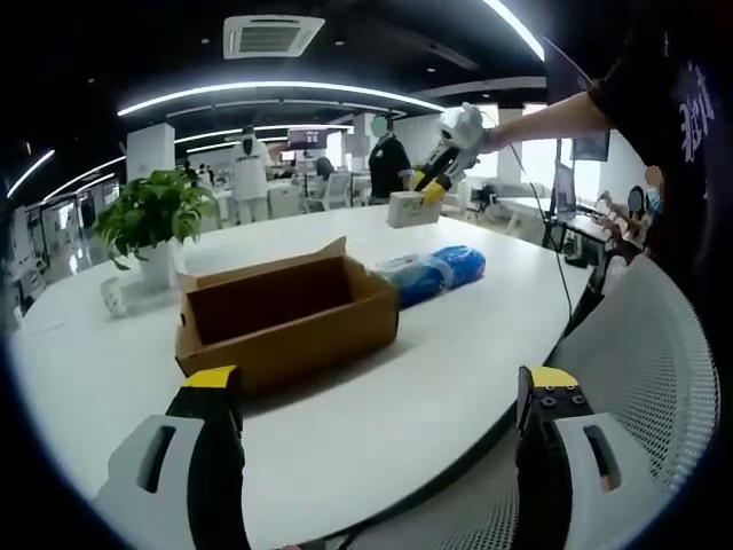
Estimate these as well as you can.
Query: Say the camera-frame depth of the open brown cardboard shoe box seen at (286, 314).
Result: 0.390 meters.
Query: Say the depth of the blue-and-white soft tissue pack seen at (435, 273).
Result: 0.469 meters.
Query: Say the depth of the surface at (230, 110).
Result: 4.045 meters.
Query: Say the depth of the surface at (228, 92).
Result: 3.205 meters.
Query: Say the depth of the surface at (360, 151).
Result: 3.861 meters.
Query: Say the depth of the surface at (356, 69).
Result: 3.416 meters.
